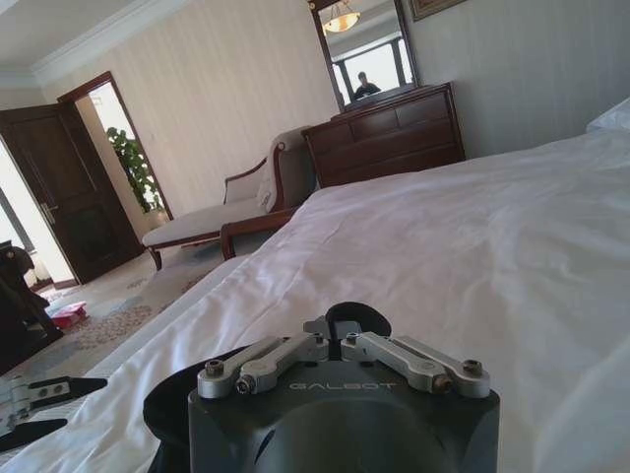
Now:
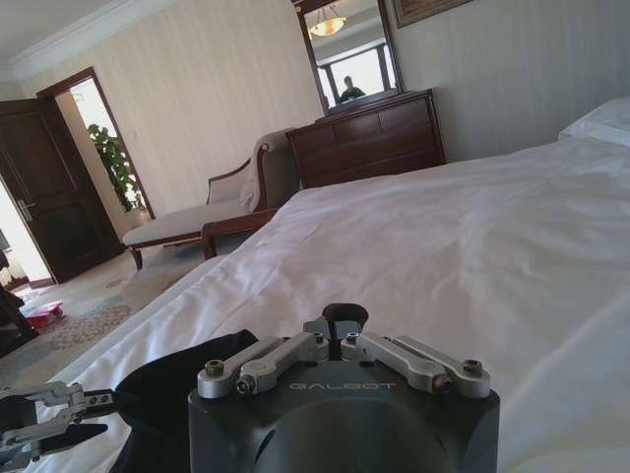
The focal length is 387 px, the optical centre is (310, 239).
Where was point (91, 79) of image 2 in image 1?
[108, 83]
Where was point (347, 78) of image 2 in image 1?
[362, 74]
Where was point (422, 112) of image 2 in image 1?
[440, 107]
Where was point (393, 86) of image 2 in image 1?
[409, 81]
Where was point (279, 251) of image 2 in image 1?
[300, 253]
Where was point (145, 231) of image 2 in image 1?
[163, 231]
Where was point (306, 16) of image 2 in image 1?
[320, 12]
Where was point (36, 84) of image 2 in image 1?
[57, 89]
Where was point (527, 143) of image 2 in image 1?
[549, 135]
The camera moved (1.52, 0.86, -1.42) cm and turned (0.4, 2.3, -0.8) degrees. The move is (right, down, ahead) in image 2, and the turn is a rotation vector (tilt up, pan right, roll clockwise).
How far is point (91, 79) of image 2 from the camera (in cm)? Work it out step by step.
Same point in image 1: (108, 83)
Lens distortion: small
Without the rotation = (108, 83) rotated by (-0.4, -2.3, 0.8) degrees = (91, 80)
Disparity in y = 80 − 79 = 1 px, too small to triangulate
Estimated depth ≈ 413.0 cm
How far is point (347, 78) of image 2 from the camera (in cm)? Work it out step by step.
Same point in image 1: (362, 74)
Lens distortion: small
Without the rotation = (362, 74) rotated by (-0.4, -2.3, 0.8) degrees = (348, 79)
Disparity in x = 348 − 347 = 1 px, too small to triangulate
Estimated depth ≈ 324.3 cm
